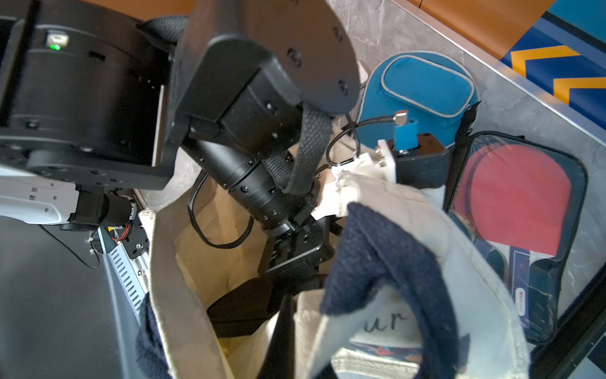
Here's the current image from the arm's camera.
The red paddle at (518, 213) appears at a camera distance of 0.332 m.
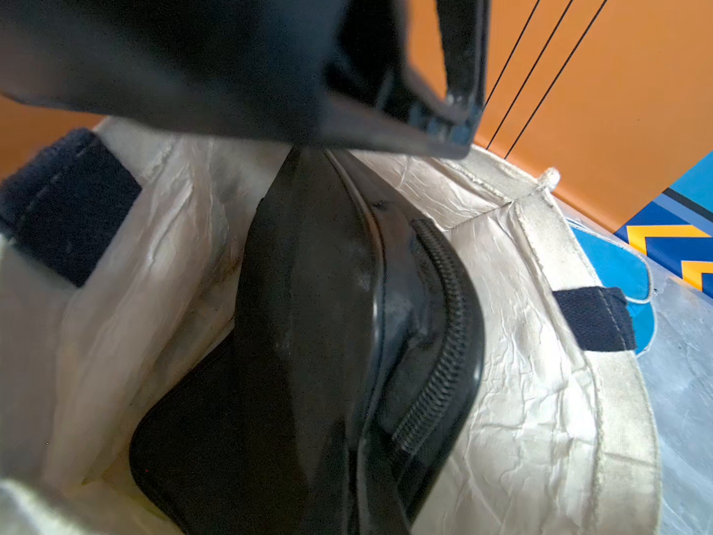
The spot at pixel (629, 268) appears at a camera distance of 0.393 m.
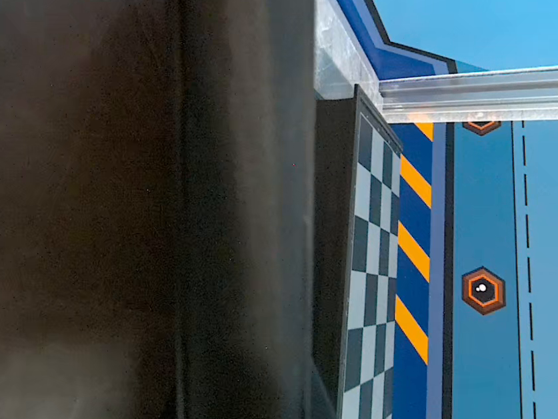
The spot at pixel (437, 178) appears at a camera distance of 0.588 m.
